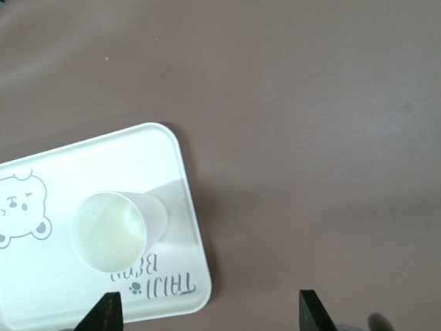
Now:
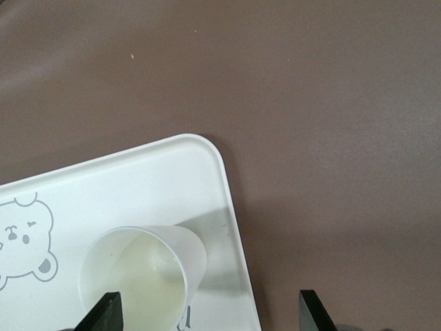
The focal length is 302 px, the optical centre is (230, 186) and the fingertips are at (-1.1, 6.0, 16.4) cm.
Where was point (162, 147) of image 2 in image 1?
[131, 133]
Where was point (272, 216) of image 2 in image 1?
[217, 185]
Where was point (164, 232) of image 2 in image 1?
[134, 197]
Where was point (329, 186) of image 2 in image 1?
[259, 162]
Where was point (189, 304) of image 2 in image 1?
[155, 253]
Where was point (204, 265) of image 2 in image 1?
[165, 223]
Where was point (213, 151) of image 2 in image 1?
[171, 136]
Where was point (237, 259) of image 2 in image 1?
[190, 219]
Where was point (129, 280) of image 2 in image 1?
[107, 232]
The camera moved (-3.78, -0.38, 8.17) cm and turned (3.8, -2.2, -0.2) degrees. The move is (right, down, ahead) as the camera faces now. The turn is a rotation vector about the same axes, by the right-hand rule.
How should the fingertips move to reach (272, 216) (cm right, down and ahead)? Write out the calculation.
In image 1: (217, 185)
Lens distortion: small
With the camera's turn undone = (217, 185) rotated by (-3.8, 2.2, 0.2) degrees = (229, 205)
Parallax in x = 229 − 272 = -43 px
Pixels from centre = 229 − 230 = -1 px
Depth = (focal length × move right − pixels from centre × move ahead) ÷ parallax = (302 × (-3.78) − (-1) × 8.17) ÷ (-43) = (-1141.56 − (-8.17)) ÷ (-43) = -1133.39 ÷ (-43) = 26.4 cm
Right of the camera = (x − centre x) × depth ÷ focal length = (272 − 230) × 26.4 ÷ 302 = 3.7 cm
Down from the camera = (y − centre y) × depth ÷ focal length = (216 − 186) × 26.4 ÷ 302 = 2.6 cm
From the fingertips = (right, down, depth) − fingertips = (3.7, 2.6, 26.4) − (-1.1, 6.0, 16.4) = (4.8, -3.4, 10.0) cm
Would closing now pinch that exact spot? no
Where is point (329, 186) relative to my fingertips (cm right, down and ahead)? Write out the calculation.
In image 1: (259, 162)
Lens distortion: small
With the camera's turn undone = (259, 162) rotated by (-3.8, 2.2, 0.2) degrees = (271, 182)
Parallax in x = 271 − 329 = -58 px
Pixels from centre = 271 − 230 = 41 px
Depth = (focal length × move right − pixels from centre × move ahead) ÷ parallax = (302 × (-3.78) − 41 × 8.17) ÷ (-58) = (-1141.56 − 334.97) ÷ (-58) = -1476.53 ÷ (-58) = 25.5 cm
Right of the camera = (x − centre x) × depth ÷ focal length = (329 − 230) × 25.5 ÷ 302 = 8.4 cm
Down from the camera = (y − centre y) × depth ÷ focal length = (186 − 186) × 25.5 ÷ 302 = 0.0 cm
From the fingertips = (right, down, depth) − fingertips = (8.4, 0.0, 25.5) − (-1.1, 6.0, 16.4) = (9.5, -6.0, 9.1) cm
Would closing now pinch that exact spot? no
